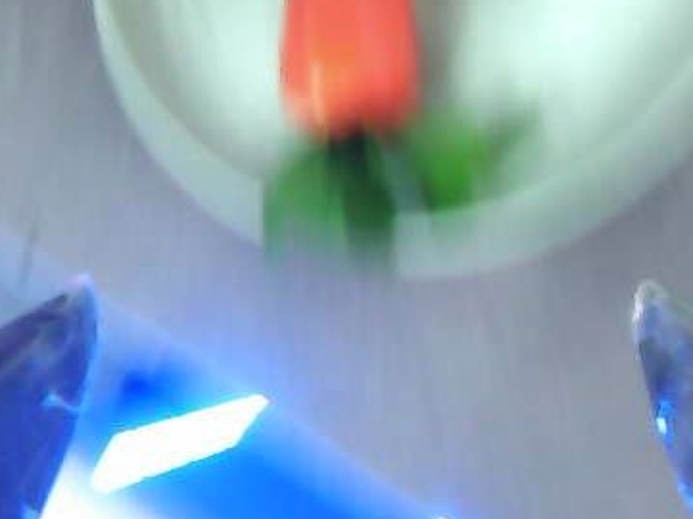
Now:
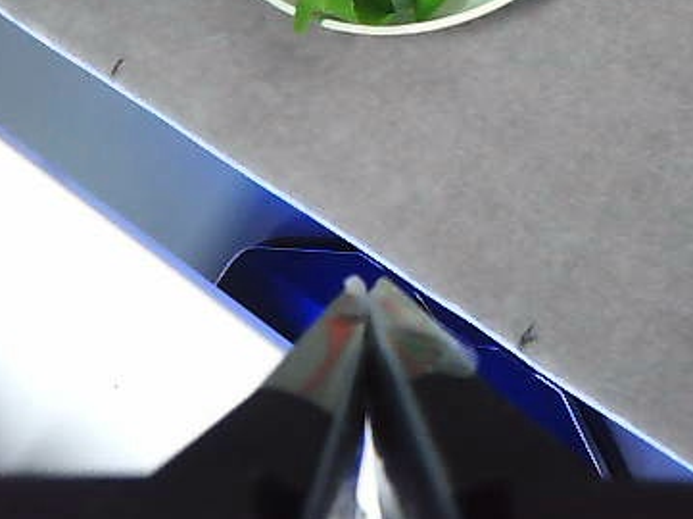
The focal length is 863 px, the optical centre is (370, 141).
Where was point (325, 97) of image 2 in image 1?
[308, 308]
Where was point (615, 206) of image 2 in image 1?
out of view
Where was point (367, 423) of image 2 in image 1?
on the gripper
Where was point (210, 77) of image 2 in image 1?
[152, 276]
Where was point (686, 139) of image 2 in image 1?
out of view
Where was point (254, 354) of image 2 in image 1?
out of view
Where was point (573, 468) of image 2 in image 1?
on the gripper
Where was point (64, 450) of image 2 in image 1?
out of view
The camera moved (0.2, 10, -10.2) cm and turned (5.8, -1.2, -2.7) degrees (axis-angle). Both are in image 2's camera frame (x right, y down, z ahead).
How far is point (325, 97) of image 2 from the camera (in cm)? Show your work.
Match in image 1: (308, 308)
Lens distortion: small
Without the rotation = (308, 308) rotated by (-5.8, 1.2, 2.7) degrees = (315, 398)
Shift in y = 398 - 97 = 301 px
Pixels from centre = 398 - 141 = 257 px
Depth = (focal length · move down - pixels from centre · move ahead) / shift = (863 · 10 - 257 · (-10.2)) / 301 = (8630 - (-2621.4)) / 301 = 11251.4 / 301 = 37.4 cm
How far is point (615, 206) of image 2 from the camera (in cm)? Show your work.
Match in image 1: out of view, so can't triangulate
Depth ≈ 33.2 cm
